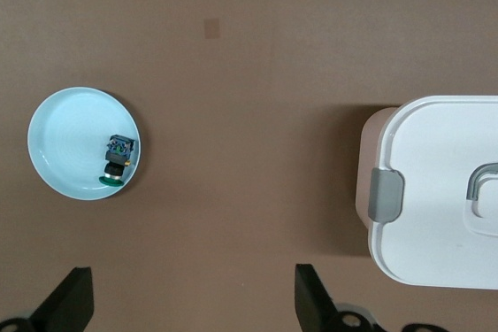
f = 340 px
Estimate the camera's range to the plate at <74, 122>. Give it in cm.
55.9
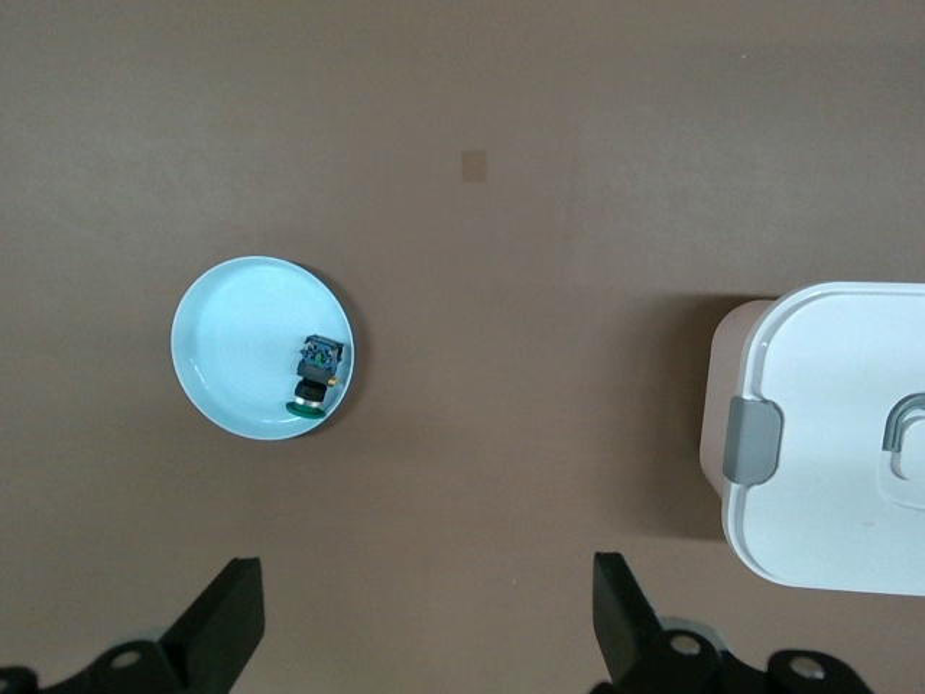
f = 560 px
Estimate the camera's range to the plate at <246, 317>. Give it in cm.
56.4
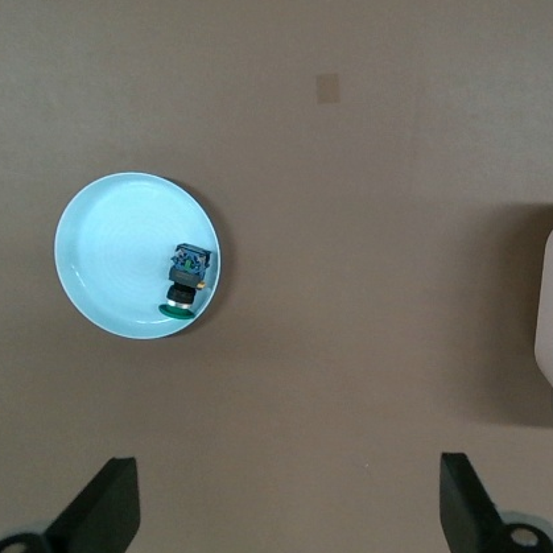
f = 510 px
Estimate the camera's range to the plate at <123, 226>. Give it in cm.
56.7
